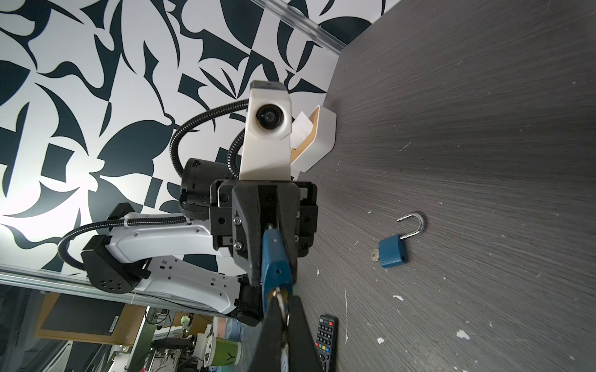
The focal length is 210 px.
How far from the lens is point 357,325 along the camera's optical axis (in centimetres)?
32.0

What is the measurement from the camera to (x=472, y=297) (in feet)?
0.669

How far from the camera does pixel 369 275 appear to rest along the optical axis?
32.8 centimetres

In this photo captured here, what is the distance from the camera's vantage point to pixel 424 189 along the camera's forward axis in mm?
286

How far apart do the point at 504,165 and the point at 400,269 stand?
15.9cm

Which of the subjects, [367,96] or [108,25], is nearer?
[367,96]

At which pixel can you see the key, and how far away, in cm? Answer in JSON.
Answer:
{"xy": [284, 305], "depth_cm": 8.3}

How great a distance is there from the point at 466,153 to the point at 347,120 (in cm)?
32.3

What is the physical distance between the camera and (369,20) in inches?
24.35

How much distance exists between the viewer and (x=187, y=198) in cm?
25.5

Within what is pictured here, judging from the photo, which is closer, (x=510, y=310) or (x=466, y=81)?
(x=510, y=310)

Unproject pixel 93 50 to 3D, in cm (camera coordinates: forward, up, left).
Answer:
(59.7, 37.1, 54.7)

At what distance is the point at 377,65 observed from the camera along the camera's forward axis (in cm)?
48.9

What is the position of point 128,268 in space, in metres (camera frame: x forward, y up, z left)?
(0.346, -0.124, 0.259)

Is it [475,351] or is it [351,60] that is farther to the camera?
[351,60]

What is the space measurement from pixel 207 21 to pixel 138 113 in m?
0.349

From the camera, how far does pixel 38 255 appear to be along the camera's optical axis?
0.641 m

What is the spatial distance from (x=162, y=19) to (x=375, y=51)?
0.627 meters
